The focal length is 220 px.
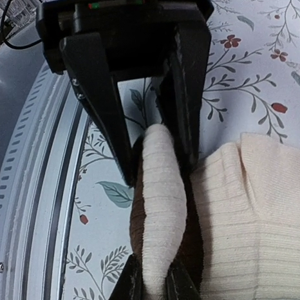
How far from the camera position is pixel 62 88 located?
0.238 meters

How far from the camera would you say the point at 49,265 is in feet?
0.461

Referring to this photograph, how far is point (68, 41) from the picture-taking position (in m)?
0.086

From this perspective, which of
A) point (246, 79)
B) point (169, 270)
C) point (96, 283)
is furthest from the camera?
point (246, 79)

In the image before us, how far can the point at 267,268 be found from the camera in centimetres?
8.6

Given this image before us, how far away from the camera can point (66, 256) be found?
0.139 metres

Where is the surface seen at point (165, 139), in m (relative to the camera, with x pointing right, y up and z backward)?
(0.008, 0.005, -0.109)

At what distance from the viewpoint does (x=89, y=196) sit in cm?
15.5

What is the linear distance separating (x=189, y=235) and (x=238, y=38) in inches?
6.63

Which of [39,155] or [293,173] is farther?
[39,155]

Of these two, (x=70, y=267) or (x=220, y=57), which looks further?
(x=220, y=57)

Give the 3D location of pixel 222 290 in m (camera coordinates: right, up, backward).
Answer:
(0.035, -0.068, -0.088)

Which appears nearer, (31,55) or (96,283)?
(96,283)

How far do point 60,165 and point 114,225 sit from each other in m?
0.080

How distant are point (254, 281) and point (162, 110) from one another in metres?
0.116

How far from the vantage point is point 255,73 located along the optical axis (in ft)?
0.480

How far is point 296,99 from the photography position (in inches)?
4.89

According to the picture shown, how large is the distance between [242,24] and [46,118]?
0.227m

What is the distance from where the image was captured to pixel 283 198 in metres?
0.096

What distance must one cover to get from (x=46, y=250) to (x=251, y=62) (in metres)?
0.220

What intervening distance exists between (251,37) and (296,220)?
156mm

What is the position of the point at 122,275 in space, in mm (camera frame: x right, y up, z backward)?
(-10, -46, -71)

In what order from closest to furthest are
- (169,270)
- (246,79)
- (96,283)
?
(169,270)
(96,283)
(246,79)
